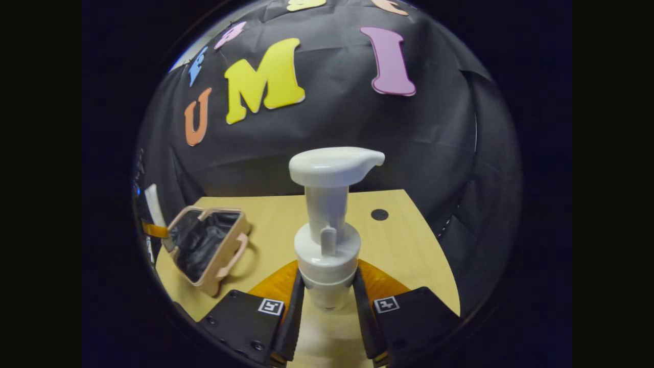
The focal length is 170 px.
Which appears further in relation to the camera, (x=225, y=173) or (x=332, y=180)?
(x=225, y=173)

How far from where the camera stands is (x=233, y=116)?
0.52 meters

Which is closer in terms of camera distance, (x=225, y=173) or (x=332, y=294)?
(x=332, y=294)

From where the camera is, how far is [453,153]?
503 mm

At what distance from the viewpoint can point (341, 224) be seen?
0.09m

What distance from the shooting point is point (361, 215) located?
1.628 feet

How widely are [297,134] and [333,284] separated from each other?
0.55m

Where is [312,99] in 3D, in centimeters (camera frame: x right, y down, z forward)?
(-3.8, -36.6, 45.4)

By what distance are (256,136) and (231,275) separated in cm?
54.1

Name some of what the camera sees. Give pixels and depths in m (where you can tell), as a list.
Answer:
- white pump bottle (327, 225): 0.086 m
- table (409, 255): 0.337 m
- suitcase (209, 248)

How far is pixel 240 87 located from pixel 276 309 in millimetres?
718

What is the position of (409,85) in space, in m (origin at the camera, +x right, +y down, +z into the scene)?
(0.279, -0.426, 0.376)

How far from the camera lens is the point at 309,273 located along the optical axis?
98mm

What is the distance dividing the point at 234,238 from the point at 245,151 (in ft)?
1.31

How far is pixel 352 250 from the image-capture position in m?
0.10

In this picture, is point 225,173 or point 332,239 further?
point 225,173

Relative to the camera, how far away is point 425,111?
0.43m

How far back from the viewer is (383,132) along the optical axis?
1.651 feet
